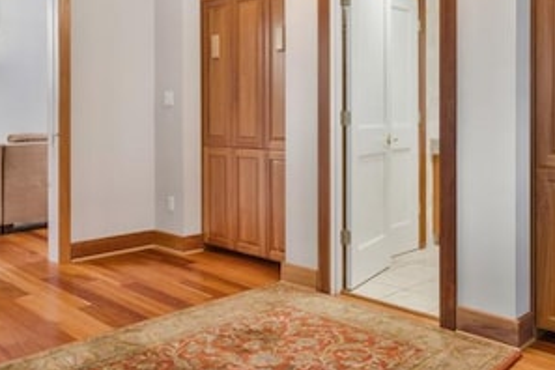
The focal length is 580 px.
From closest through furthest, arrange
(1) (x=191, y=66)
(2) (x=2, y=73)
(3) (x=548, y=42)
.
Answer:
(3) (x=548, y=42) < (1) (x=191, y=66) < (2) (x=2, y=73)

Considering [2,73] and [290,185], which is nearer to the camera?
[290,185]

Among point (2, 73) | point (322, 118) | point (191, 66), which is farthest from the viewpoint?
point (2, 73)

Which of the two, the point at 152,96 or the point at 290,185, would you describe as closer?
the point at 290,185

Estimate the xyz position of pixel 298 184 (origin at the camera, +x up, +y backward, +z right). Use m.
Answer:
(0.02, -3.81, 0.13)

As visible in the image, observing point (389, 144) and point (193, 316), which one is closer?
point (193, 316)

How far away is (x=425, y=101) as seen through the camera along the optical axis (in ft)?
15.7

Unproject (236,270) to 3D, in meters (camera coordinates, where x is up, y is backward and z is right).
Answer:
(-0.59, -4.28, -0.30)

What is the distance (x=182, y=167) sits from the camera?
468cm

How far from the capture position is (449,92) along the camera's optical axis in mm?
2986

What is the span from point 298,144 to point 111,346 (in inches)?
65.4

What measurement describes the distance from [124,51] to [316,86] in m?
1.86

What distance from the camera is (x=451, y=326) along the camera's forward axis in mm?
3124

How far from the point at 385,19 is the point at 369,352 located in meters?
2.24

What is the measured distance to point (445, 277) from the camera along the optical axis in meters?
3.11

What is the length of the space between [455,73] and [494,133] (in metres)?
0.36

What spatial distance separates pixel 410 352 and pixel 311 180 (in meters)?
1.26

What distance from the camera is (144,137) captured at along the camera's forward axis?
15.8 ft

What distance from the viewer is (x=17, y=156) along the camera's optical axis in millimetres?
5297

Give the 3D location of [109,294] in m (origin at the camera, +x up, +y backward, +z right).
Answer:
(-0.67, -3.69, -1.05)

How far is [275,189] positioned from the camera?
4.28 meters

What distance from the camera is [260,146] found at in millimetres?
4320

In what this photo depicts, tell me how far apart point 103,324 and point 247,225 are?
1.55m
